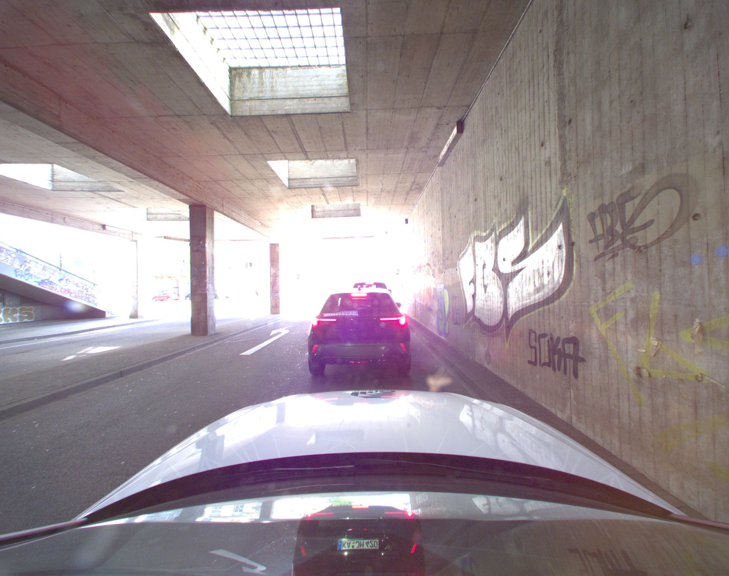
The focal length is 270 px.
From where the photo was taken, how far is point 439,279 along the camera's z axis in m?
7.78

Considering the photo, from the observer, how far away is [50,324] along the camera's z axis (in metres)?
12.9

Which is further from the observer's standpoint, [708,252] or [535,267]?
[535,267]

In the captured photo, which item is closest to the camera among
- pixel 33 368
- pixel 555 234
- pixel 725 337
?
pixel 725 337

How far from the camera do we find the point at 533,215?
3.35 meters

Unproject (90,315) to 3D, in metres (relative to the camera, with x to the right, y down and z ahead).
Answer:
(-15.92, 1.62, 15.56)

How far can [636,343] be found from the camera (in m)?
2.09

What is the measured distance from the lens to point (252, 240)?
17726 mm

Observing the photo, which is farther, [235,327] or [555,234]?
[235,327]

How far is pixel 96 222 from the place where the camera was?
12979 mm

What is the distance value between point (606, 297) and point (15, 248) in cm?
1957

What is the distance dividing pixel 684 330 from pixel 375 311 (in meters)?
3.39

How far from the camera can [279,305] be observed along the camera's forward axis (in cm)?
1561

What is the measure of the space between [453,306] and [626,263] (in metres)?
4.49

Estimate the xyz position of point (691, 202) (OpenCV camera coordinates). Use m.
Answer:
(2.04, -0.52, 1.73)

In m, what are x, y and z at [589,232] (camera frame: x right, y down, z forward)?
(2.04, -0.49, 2.52)

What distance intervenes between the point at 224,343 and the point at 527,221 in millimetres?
7856

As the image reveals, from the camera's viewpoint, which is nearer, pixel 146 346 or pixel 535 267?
pixel 535 267

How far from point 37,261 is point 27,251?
2.34 m

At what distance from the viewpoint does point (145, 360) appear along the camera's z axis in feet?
18.3

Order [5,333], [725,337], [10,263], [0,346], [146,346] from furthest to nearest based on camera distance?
1. [10,263]
2. [5,333]
3. [0,346]
4. [146,346]
5. [725,337]

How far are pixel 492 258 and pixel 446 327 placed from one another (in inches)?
121

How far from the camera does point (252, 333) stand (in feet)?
30.8
